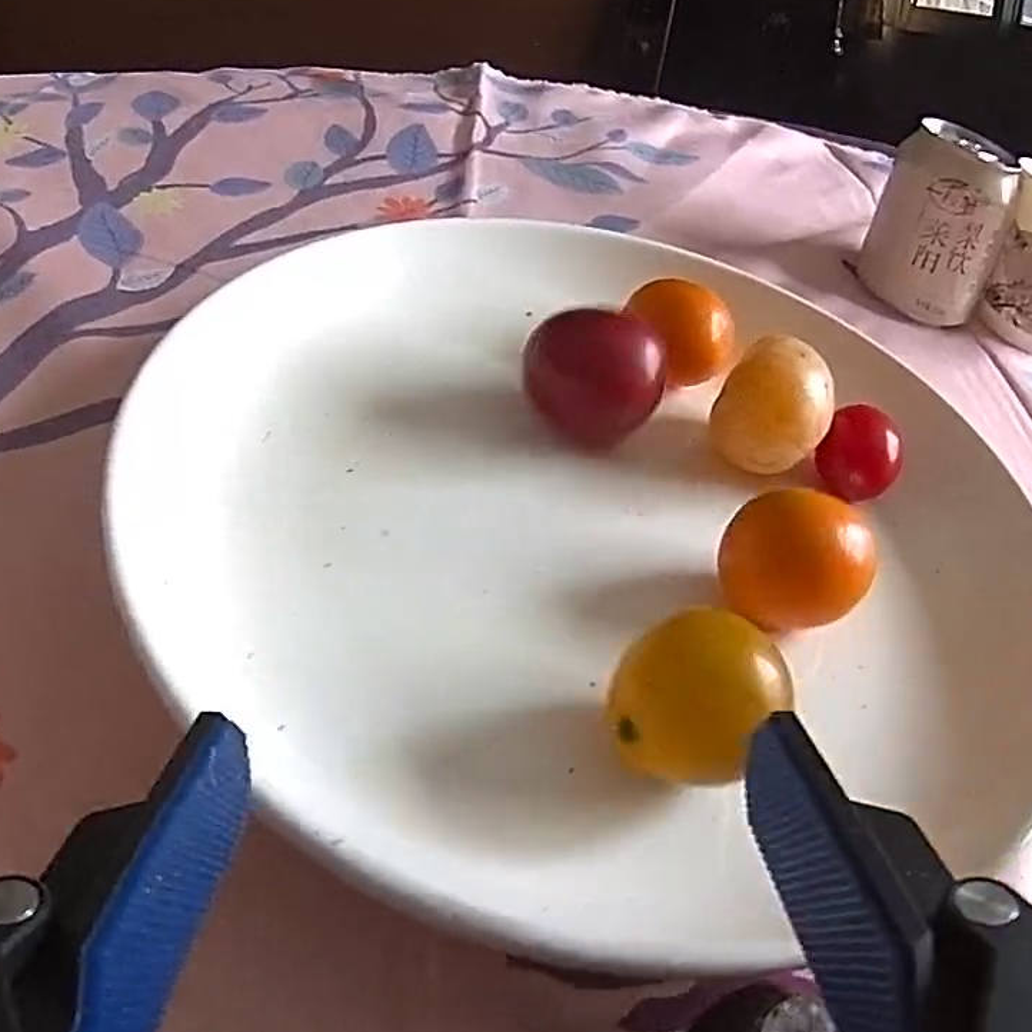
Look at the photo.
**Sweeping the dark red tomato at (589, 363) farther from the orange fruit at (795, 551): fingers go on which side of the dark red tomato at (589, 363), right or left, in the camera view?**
Right.

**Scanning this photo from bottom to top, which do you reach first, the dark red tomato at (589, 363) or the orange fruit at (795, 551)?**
The orange fruit.

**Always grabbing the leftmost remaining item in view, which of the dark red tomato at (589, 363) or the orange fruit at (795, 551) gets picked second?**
The orange fruit.

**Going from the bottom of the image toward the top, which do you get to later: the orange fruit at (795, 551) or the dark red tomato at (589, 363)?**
The dark red tomato.

